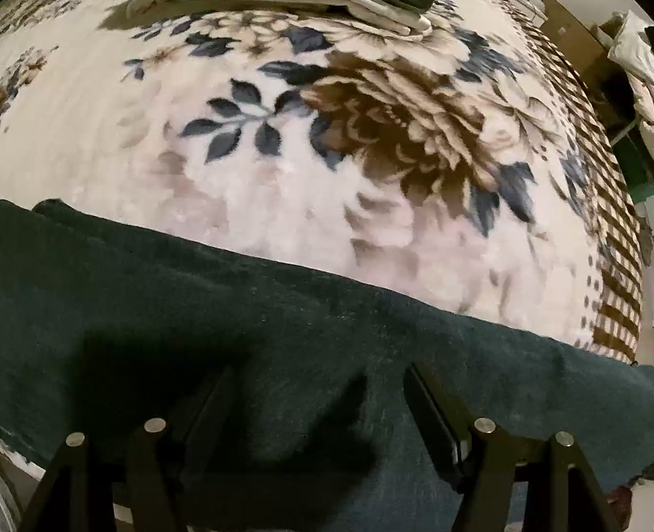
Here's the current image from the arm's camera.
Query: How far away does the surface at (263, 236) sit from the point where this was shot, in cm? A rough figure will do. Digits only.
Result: 17
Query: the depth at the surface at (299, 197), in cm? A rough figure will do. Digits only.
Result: 17
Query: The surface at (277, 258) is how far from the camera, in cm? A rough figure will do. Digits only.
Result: 17
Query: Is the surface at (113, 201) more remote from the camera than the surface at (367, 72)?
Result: No.
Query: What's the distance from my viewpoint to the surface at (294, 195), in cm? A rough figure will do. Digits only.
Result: 17
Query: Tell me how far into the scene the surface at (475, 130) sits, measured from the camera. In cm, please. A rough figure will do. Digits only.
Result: 20
